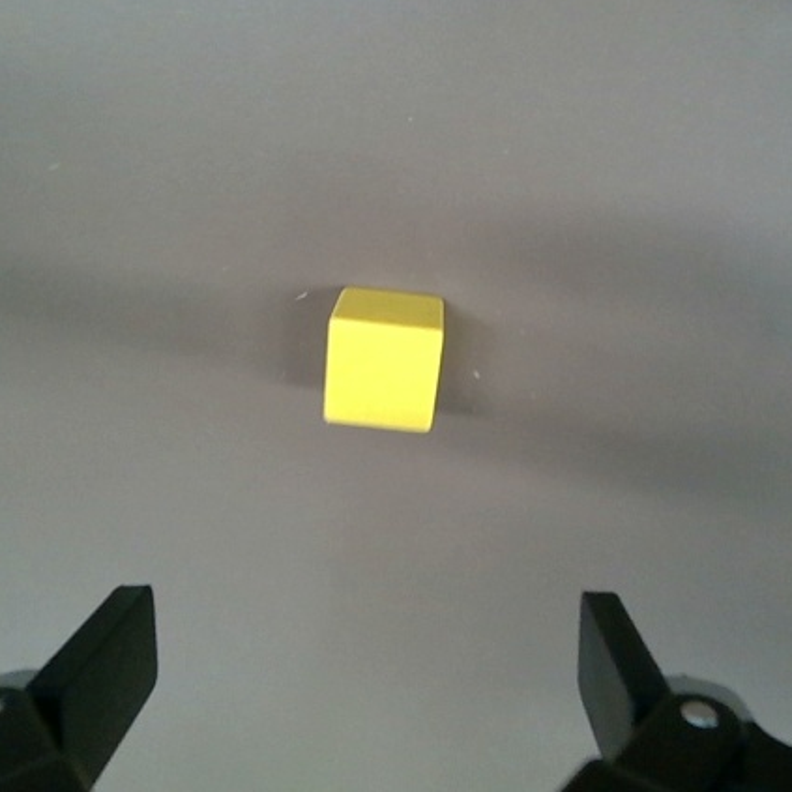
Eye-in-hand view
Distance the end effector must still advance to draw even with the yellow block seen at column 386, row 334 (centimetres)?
15.5 centimetres

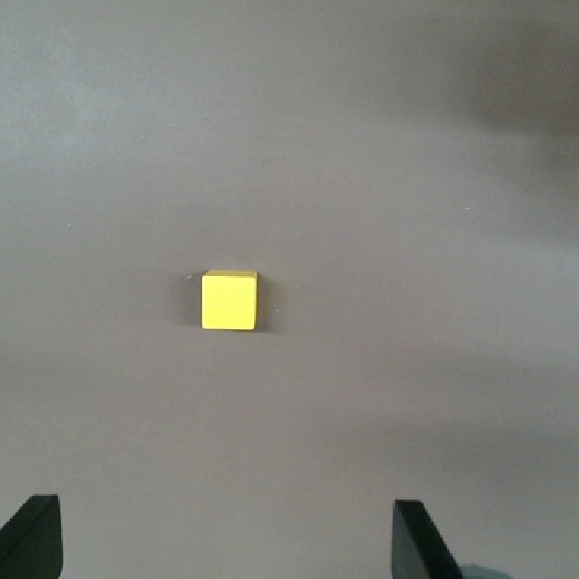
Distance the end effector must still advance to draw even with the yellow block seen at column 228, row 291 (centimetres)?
36.7 centimetres

